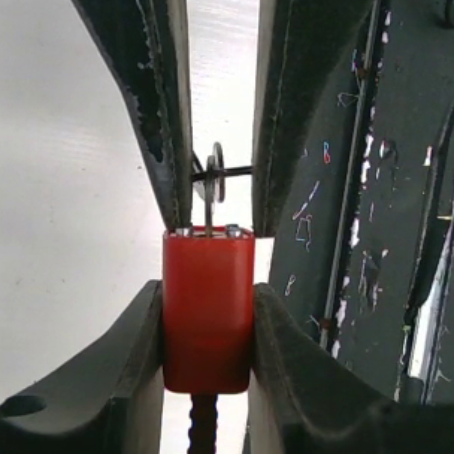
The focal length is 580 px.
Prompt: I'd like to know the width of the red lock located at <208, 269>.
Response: 0.017 m.

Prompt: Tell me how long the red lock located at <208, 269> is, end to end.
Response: 0.030 m.

